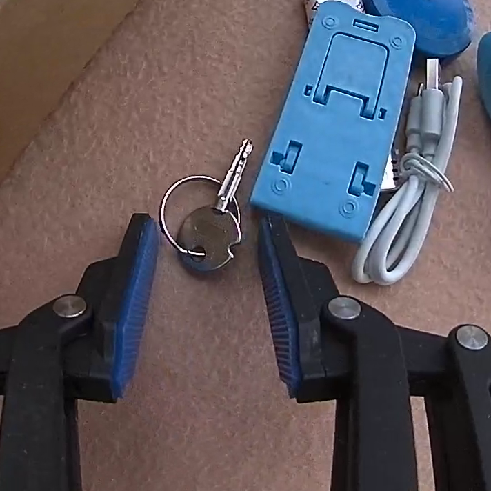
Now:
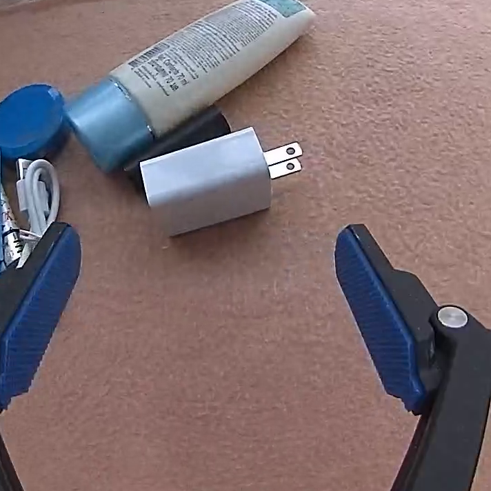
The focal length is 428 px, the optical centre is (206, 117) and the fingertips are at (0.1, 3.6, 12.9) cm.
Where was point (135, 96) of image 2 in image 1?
out of view
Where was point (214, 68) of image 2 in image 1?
out of view
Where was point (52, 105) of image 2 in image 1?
[462, 13]
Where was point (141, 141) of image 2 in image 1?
out of view
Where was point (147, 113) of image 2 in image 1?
out of view
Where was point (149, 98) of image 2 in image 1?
out of view
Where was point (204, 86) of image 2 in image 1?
out of view
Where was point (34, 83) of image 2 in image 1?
out of view
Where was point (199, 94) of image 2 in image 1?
out of view
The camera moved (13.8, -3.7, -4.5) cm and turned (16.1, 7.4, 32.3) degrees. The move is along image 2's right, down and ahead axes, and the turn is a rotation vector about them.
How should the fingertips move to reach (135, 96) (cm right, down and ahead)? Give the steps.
In image 1: out of view, so can't triangulate
Depth ~ 19.0 cm
Right of the camera = (x - centre x) * depth / focal length = (135 - 206) * 19.0 / 428 = -3.2 cm
Down from the camera = (y - centre y) * depth / focal length = (96 - 117) * 19.0 / 428 = -0.9 cm
From the fingertips = (right, down, depth) - fingertips = (-3.2, -0.9, 19.0) - (0.1, 3.6, 12.9) = (-3.3, -4.5, 6.1) cm
Would closing now pinch that exact spot? no
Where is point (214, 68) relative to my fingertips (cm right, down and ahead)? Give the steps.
In image 1: out of view, so can't triangulate
Depth ~ 20.1 cm
Right of the camera = (x - centre x) * depth / focal length = (214 - 206) * 20.1 / 428 = 0.4 cm
Down from the camera = (y - centre y) * depth / focal length = (68 - 117) * 20.1 / 428 = -2.3 cm
From the fingertips = (right, down, depth) - fingertips = (0.4, -2.3, 20.1) - (0.1, 3.6, 12.9) = (0.3, -5.9, 7.2) cm
Would closing now pinch that exact spot? no
